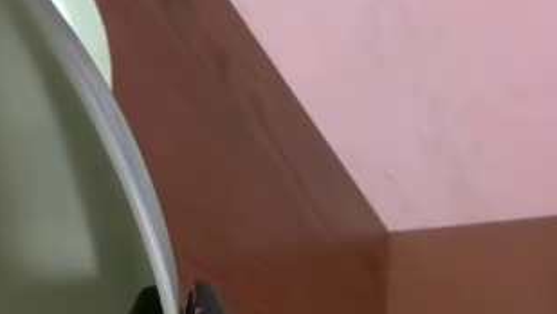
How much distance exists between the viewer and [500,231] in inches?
32.02

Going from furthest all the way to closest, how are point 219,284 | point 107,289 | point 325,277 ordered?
point 325,277 > point 219,284 > point 107,289

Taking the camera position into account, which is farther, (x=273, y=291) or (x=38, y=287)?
(x=273, y=291)

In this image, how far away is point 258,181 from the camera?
0.605 m

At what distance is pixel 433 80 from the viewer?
2.291 feet

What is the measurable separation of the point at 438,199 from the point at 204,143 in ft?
1.480

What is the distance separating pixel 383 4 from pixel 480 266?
356mm

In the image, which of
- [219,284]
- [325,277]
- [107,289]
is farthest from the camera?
[325,277]

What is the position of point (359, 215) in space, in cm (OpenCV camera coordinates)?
(10.7, 8.0, 85.2)

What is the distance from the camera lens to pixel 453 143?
2.554ft

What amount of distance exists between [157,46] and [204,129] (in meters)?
0.090

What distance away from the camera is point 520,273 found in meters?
0.753

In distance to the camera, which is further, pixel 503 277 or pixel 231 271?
pixel 503 277

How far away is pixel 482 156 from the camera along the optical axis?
2.590ft

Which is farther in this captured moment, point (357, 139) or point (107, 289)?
point (357, 139)

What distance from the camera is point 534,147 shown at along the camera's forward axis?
0.764 metres

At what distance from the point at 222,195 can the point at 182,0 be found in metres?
0.186

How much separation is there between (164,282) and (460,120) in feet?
2.288

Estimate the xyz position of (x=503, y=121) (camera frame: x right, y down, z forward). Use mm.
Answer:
(256, -43, 739)

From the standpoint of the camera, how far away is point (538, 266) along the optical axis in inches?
29.56

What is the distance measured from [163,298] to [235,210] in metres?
0.469

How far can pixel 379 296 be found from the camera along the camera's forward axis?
844 mm

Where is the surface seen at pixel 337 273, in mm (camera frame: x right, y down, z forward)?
(67, 139, 742)
